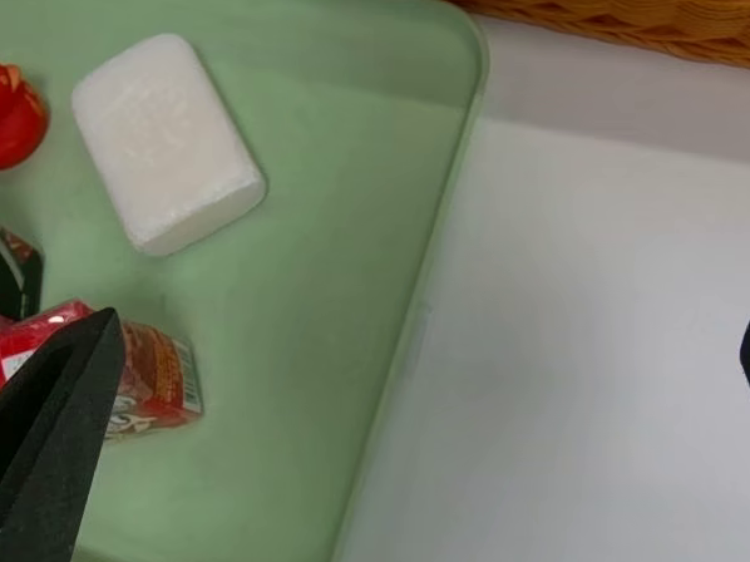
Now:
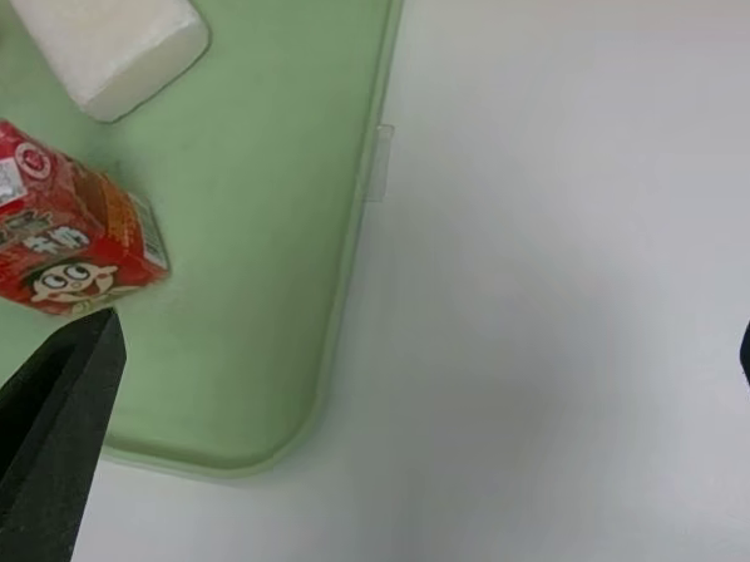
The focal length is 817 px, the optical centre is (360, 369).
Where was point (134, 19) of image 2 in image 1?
[201, 173]
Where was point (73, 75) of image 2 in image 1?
[133, 216]
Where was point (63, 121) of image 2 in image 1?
[116, 248]
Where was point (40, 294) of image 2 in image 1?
hidden
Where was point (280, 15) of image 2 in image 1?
[337, 179]
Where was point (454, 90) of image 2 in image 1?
[493, 281]
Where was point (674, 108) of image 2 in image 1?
[695, 334]
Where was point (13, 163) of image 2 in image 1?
hidden
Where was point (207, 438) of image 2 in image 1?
out of view
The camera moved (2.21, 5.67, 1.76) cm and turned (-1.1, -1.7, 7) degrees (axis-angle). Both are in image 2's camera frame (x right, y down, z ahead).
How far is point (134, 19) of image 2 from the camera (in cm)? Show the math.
In image 1: (201, 173)
Lens distortion: small
With the camera's turn undone = (201, 173) rotated by (1.1, 1.7, -7) degrees = (202, 177)
Disparity in y = 177 - 19 = 158 px
Pixels from centre = 177 - 369 = -192 px
Depth = (focal length · move down - pixels from centre · move ahead) / disparity = (817 · 5.67 - (-192) · 1.76) / 158 = (4632.39 - (-337.92)) / 158 = 4970.31 / 158 = 31.5 cm
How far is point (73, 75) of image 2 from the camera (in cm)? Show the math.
In image 1: (133, 216)
Lens distortion: small
With the camera's turn undone = (133, 216) rotated by (1.1, 1.7, -7) degrees = (140, 228)
Disparity in y = 228 - 75 = 153 px
Pixels from centre = 228 - 369 = -141 px
Depth = (focal length · move down - pixels from centre · move ahead) / disparity = (817 · 5.67 - (-141) · 1.76) / 153 = (4632.39 - (-248.16)) / 153 = 4880.55 / 153 = 31.9 cm
